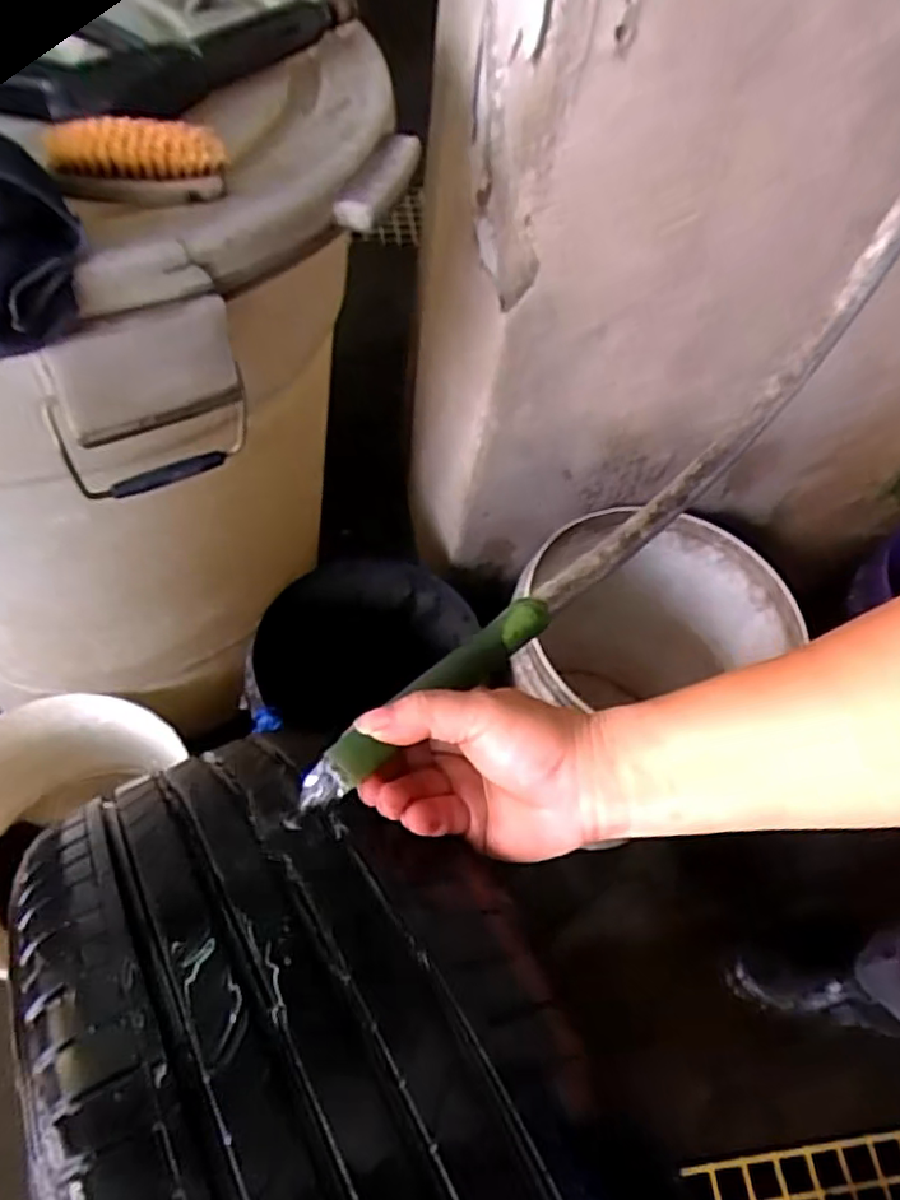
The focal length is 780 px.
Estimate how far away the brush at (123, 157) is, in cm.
45.9
